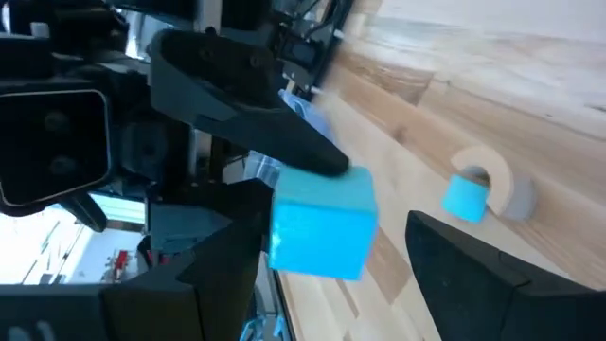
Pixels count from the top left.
Input: I'm about to grab the blue bar block at (325,206). How wide is it? Measure in centimetres. No need to be exact. Just the number.
Output: 3
